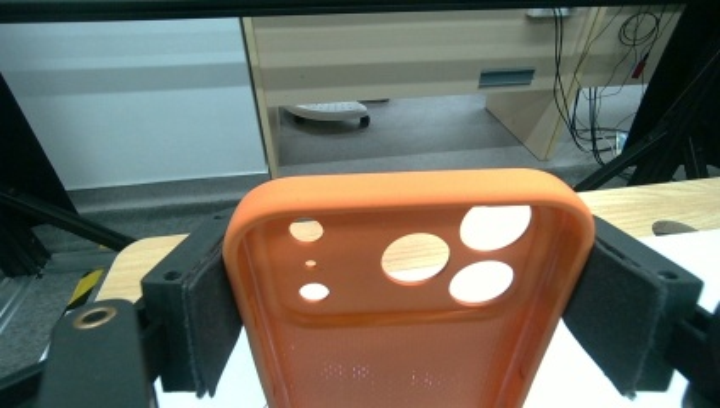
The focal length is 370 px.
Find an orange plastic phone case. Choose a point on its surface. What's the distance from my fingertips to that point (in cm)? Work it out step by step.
Where the fingertips would meet: pixel (394, 225), depth ≈ 11.2 cm
Orange plastic phone case: pixel (374, 335), depth ≈ 9.5 cm
Ahead = object depth − fingertip depth = 9.5 − 11.2 = -1.7 cm
Right of the fingertips ≈ -0.7 cm
Down from the fingertips ≈ 2.8 cm
Straight-line distance = √(ahead² + right² + down²) = √((-1.7)² + (-0.7)² + 2.8²) = 3.3 cm
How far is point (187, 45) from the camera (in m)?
1.099
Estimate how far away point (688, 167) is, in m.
1.249
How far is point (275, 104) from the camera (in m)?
1.305
